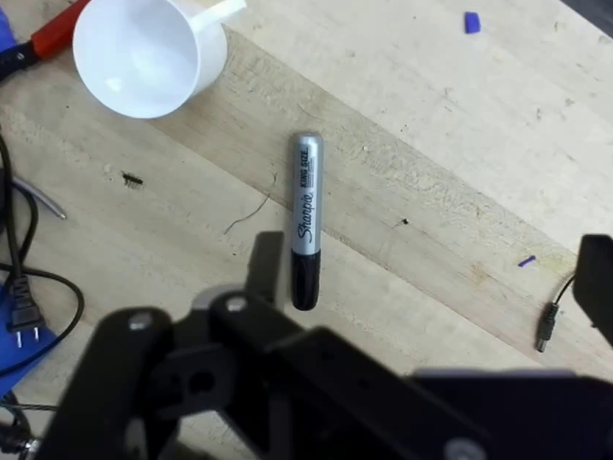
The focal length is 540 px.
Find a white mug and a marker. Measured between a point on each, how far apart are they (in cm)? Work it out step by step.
White mug: pixel (147, 51), depth ≈ 31.3 cm
Marker: pixel (306, 217), depth ≈ 39.5 cm
Difference across the image ≈ 13.2 cm
Depth difference = 39.5 − 31.3 = 8.2 cm
Straight-line distance = √(difference across the image² + depth difference²) = √(13.2² + 8.2²) = 15.5 cm
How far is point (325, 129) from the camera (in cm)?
39.5
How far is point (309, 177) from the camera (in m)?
0.386
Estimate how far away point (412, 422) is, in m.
0.074
